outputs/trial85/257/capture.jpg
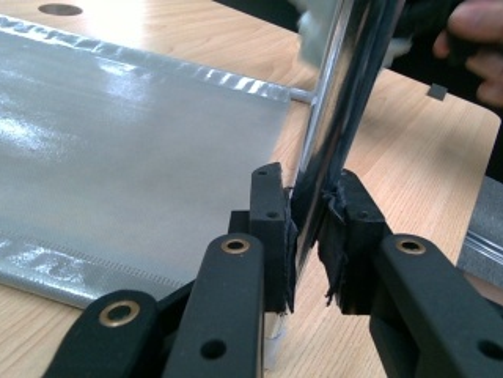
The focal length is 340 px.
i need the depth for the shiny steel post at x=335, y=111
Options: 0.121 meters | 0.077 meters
0.077 meters
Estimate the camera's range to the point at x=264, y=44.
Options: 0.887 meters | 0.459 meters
0.459 meters
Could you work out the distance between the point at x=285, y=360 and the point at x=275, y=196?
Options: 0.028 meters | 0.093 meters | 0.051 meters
0.093 meters
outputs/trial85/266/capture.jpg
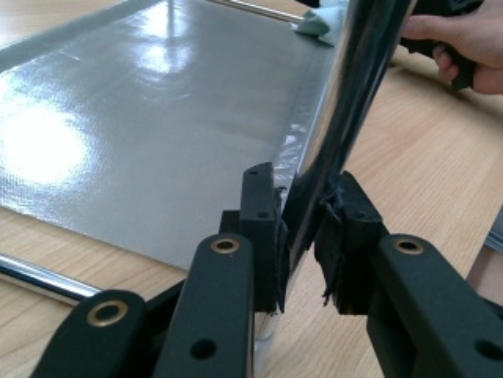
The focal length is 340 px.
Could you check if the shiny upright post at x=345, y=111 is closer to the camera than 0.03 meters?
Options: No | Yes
No
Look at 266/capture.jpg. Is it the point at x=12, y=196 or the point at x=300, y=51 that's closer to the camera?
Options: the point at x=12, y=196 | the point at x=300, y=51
the point at x=12, y=196
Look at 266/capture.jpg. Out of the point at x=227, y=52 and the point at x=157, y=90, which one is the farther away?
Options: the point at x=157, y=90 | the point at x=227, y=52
the point at x=227, y=52
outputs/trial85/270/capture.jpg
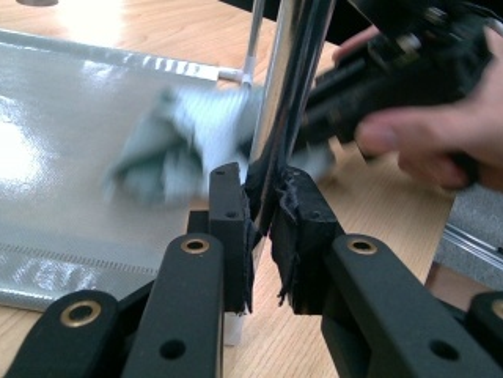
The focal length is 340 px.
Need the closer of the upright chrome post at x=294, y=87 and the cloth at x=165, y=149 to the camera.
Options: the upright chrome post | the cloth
the upright chrome post
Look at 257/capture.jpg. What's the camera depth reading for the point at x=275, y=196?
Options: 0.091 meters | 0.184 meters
0.091 meters
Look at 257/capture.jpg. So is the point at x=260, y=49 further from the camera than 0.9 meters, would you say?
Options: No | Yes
No
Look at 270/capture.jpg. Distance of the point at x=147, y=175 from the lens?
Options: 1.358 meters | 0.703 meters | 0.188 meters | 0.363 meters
0.188 meters
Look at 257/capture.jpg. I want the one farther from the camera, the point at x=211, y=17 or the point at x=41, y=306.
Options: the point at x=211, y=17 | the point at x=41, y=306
the point at x=211, y=17
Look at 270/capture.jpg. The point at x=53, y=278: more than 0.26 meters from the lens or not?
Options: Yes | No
No
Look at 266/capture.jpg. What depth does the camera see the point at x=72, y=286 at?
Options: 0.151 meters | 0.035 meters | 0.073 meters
0.151 meters
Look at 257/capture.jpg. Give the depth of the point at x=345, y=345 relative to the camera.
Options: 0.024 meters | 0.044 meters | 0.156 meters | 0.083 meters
0.156 meters
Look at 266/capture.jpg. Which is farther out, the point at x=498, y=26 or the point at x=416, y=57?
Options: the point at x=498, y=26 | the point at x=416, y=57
the point at x=416, y=57
